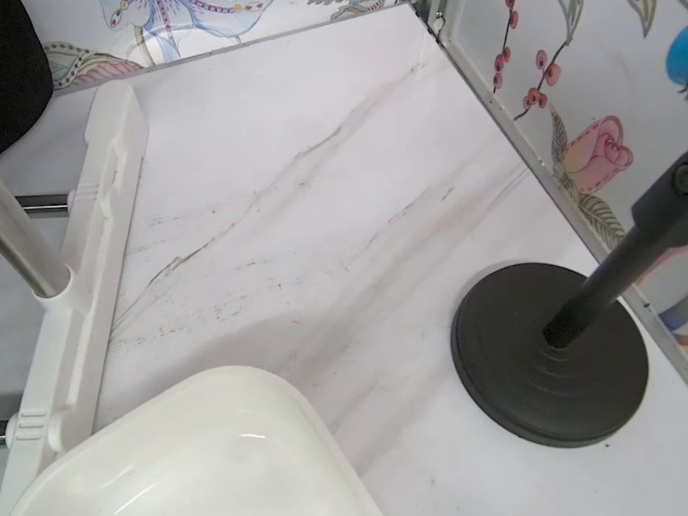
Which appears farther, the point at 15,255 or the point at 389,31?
the point at 389,31

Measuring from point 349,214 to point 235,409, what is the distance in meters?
0.18

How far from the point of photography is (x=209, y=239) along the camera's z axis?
1.209ft

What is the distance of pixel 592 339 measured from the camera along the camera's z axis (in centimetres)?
31.9

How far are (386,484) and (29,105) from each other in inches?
16.19

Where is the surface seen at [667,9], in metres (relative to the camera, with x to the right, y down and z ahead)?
(0.202, -0.145, 0.356)

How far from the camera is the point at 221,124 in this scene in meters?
0.44

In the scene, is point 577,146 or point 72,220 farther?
point 577,146

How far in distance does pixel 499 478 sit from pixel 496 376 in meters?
0.06

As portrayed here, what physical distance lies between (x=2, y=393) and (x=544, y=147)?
1.582 ft

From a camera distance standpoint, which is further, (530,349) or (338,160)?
(338,160)

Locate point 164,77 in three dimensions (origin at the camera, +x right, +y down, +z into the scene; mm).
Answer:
(-176, -160, 469)

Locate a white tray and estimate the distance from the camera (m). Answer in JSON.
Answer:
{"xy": [181, 395], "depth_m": 0.240}

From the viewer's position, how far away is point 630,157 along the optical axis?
0.40 m

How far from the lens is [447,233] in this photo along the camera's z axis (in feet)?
1.25

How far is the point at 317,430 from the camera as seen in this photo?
230 millimetres

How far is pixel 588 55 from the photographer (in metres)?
0.42

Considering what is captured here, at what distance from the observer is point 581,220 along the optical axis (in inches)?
17.88
